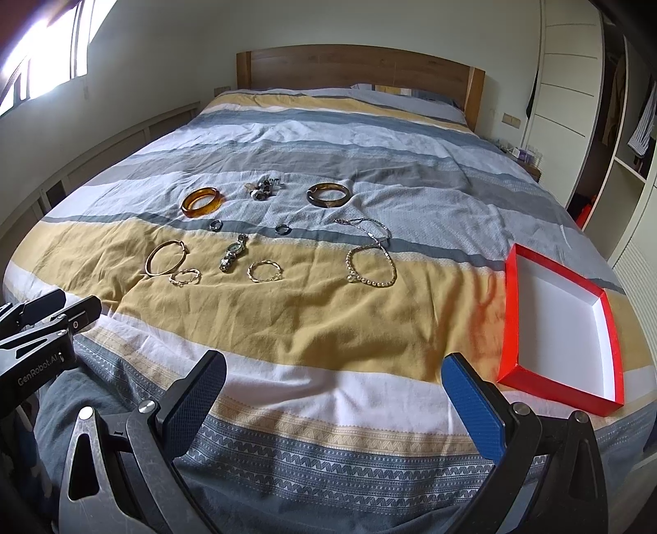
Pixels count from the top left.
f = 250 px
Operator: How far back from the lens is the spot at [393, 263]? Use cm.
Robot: 30.7
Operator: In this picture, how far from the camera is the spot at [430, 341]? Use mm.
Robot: 230
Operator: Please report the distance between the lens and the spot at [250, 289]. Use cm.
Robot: 25.4
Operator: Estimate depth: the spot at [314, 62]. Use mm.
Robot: 1321
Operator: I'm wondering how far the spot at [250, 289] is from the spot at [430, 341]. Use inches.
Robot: 7.5
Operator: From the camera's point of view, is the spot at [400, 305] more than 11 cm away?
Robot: Yep
